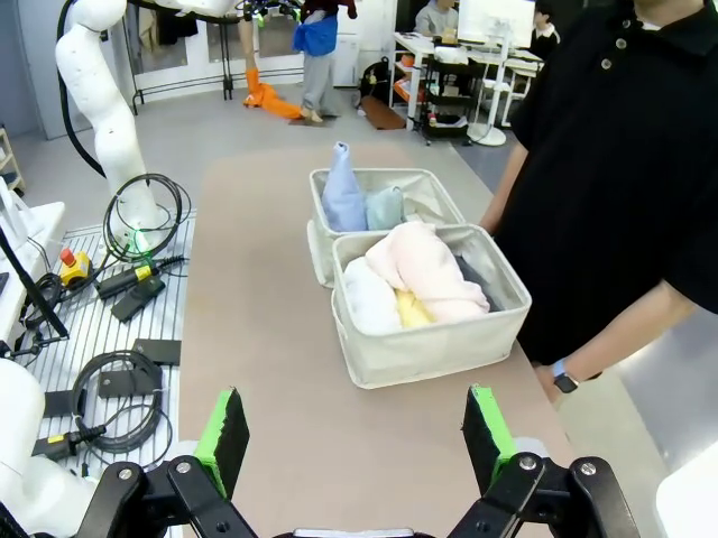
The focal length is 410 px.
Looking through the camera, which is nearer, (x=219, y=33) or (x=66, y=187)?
(x=66, y=187)

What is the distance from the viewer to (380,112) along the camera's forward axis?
3.44 m

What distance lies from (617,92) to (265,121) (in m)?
3.32

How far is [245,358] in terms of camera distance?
2.162 feet

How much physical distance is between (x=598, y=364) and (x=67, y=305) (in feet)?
3.96

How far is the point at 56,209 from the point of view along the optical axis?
3.548ft

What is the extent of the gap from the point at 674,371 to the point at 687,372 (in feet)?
0.35

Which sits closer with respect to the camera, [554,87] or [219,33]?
[554,87]

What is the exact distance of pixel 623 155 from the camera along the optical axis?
0.47m

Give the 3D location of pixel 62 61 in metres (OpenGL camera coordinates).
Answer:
(-0.640, 0.467, -0.617)

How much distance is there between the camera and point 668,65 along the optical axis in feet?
1.24

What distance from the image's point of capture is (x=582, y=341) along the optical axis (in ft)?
2.19

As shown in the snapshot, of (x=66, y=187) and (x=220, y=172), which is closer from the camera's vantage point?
(x=220, y=172)

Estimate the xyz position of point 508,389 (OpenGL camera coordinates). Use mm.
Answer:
(249, -186, -633)

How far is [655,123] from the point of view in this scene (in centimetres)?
41.4

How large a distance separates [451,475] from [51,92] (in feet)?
15.49

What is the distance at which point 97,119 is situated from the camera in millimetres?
765

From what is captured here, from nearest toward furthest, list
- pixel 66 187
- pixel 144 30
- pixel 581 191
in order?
pixel 581 191 < pixel 66 187 < pixel 144 30

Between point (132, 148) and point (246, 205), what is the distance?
1.076 feet

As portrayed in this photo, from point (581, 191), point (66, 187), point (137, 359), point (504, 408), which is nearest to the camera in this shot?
point (581, 191)

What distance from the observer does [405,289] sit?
0.66m

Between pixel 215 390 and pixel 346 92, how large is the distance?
393.6cm

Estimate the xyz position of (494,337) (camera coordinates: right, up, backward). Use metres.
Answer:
(0.208, -0.093, -0.603)
